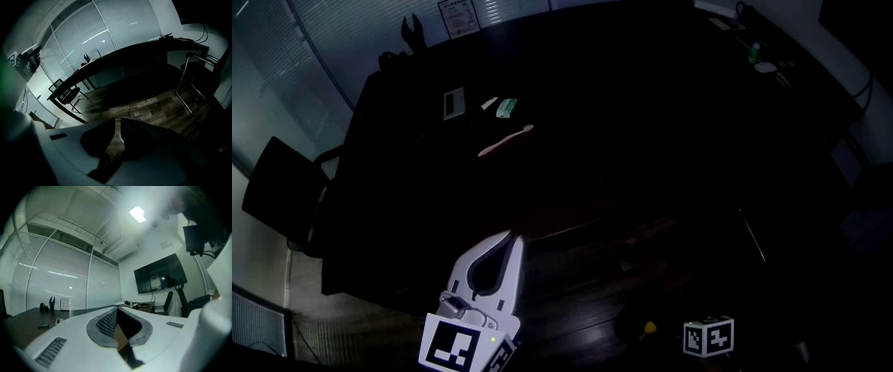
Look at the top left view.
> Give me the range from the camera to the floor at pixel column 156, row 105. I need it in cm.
It's 68.1 cm away.
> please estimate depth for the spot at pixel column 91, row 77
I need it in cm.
153.4 cm or so.
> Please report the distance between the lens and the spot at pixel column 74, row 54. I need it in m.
It's about 1.060 m away.
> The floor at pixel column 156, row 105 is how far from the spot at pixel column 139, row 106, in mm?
249 mm
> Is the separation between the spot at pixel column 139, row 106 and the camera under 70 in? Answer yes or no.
Yes.
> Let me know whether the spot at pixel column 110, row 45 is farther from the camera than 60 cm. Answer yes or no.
Yes.
